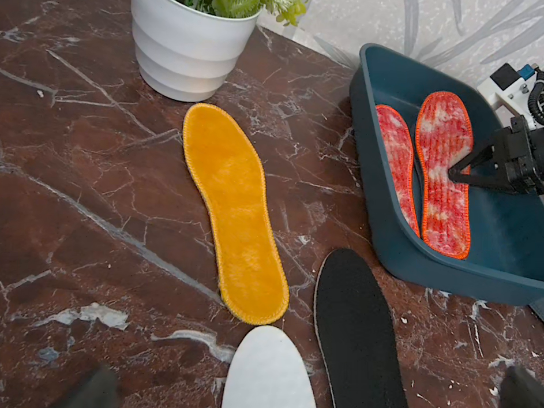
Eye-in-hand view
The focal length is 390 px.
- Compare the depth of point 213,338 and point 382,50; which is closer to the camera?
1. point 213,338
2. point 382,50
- 1.
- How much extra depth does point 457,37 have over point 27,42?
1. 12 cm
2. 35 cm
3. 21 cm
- 3.
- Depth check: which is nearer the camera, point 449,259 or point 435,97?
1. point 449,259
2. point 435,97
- 1.
